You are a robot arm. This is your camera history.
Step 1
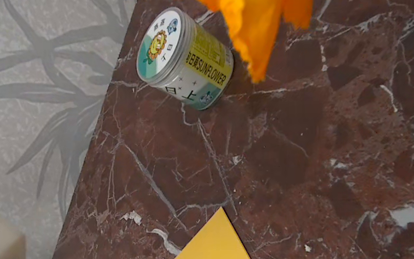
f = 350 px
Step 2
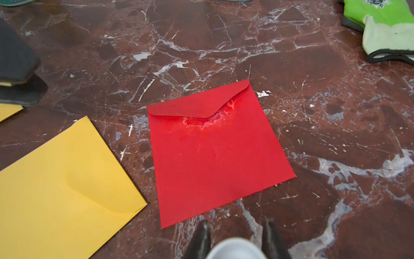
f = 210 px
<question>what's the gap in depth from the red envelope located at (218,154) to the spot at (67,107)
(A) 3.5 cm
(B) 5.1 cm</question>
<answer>(B)</answer>
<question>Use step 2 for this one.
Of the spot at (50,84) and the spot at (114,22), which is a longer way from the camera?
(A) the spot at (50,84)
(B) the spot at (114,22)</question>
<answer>(B)</answer>
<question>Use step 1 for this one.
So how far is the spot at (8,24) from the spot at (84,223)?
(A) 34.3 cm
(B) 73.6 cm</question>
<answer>(A)</answer>
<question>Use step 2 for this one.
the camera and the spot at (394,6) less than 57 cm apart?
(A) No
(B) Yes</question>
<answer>(B)</answer>
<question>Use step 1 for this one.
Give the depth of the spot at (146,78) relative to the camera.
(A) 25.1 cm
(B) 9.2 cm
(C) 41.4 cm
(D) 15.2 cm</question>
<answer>(C)</answer>
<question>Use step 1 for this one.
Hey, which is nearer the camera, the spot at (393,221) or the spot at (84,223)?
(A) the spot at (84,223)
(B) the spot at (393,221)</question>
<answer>(B)</answer>
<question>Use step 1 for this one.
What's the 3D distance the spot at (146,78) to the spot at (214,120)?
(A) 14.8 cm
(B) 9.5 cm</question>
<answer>(B)</answer>
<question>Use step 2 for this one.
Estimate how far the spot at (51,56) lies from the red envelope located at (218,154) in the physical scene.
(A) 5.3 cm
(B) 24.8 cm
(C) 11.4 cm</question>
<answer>(B)</answer>
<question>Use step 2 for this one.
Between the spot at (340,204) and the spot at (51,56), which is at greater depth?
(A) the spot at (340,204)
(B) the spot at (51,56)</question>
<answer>(B)</answer>
